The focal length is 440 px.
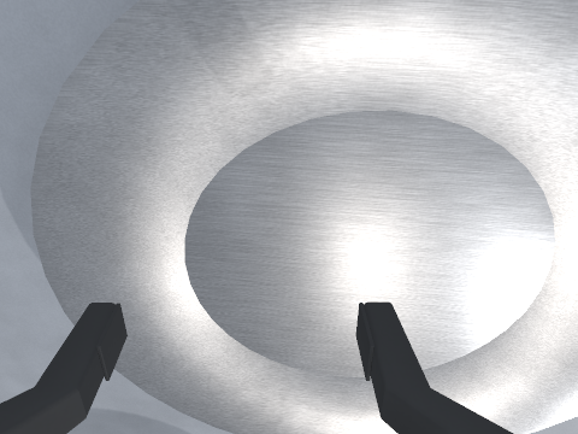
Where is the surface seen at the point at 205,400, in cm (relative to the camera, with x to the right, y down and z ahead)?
(-4.1, 8.9, 21.4)

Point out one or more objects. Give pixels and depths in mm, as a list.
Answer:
- plate [360, 195]: 149 mm

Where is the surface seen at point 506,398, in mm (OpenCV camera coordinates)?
(96, 80, 200)

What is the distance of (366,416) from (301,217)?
0.398 ft

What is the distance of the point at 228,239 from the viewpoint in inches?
6.44

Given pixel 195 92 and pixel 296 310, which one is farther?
pixel 296 310

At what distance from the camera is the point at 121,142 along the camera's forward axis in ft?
0.428

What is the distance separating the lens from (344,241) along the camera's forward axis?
161 mm

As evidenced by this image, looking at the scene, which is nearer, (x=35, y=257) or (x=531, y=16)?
(x=531, y=16)

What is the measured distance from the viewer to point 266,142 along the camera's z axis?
0.138m

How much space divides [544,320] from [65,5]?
0.646 ft

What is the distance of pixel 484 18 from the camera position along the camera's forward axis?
106 mm

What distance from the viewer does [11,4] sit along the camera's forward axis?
12.0cm

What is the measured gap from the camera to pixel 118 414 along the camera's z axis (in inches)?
10.13

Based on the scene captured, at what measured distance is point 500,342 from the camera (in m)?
0.189

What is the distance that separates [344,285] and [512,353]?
0.079 metres

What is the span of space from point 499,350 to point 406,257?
0.219 feet

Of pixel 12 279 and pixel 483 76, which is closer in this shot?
pixel 483 76
